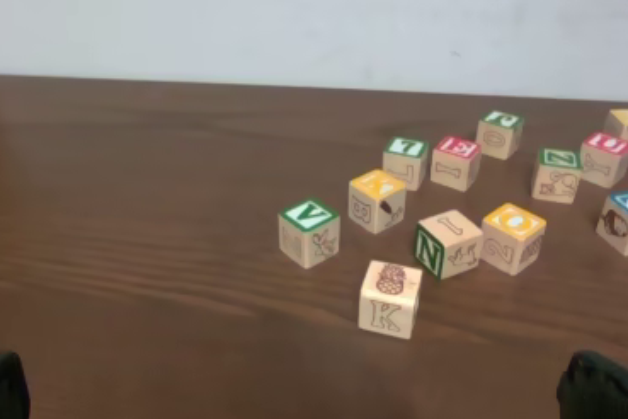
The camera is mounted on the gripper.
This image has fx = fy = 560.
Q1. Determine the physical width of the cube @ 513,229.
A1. roughly 41 mm

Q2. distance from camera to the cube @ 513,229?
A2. roughly 346 mm

